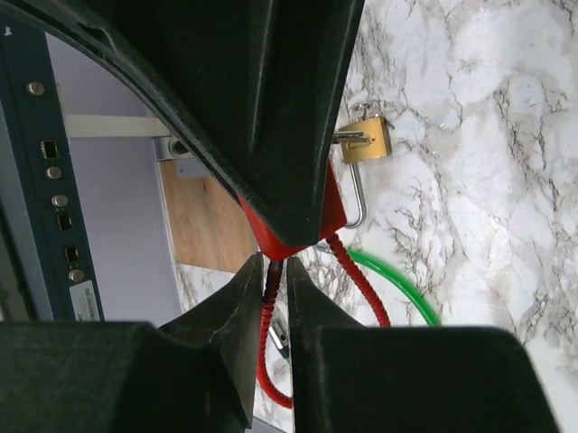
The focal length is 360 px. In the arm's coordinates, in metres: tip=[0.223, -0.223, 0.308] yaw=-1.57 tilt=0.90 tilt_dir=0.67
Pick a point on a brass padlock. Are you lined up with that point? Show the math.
Brass padlock: at (374, 146)
Going straight down, the gripper lands at: (455, 191)
Offset right in the picture ~ -0.088 m
Offset up in the picture ~ 0.046 m
Picture right, in the arm's axes = (cos(yaw), sin(yaw)) = (cos(-1.57), sin(-1.57)) = (0.001, -1.000)
Picture up, in the arm's axes = (-sin(yaw), cos(yaw)) = (1.000, 0.001)
Move = offset right * picture right + offset up * picture up = -0.088 * (0.001, -1.000) + 0.046 * (1.000, 0.001) = (0.046, 0.088) m
Goal = tip + move = (0.223, -0.223) + (0.046, 0.088) = (0.269, -0.135) m
Distance to move = sqrt(0.046**2 + 0.088**2) = 0.099 m
Lined up (within 0.02 m)? 0.099 >= 0.02, so no
